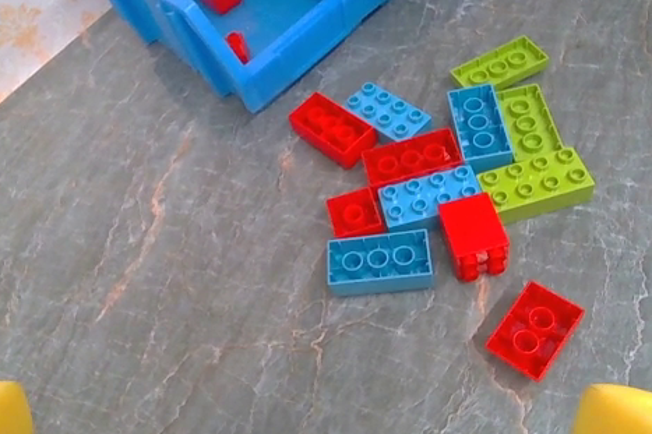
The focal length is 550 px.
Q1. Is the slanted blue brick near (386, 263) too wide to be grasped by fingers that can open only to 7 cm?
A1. no

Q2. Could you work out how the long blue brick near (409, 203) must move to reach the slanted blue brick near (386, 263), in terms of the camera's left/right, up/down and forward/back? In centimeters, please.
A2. 2.0 cm left, 3.7 cm down, 2.6 cm back

